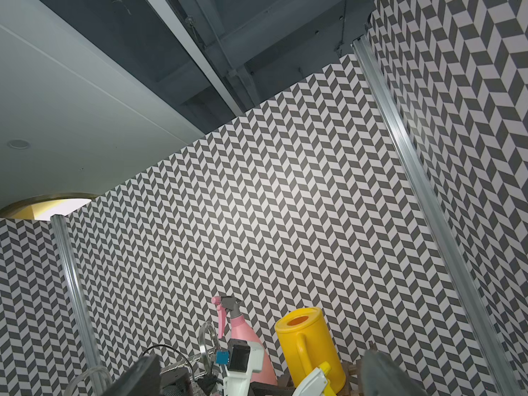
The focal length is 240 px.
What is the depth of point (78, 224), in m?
0.917
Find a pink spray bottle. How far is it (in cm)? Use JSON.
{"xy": [240, 324], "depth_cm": 49.9}
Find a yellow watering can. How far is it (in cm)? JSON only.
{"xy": [309, 349], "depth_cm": 40.5}
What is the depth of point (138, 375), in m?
0.079
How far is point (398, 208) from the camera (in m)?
0.595
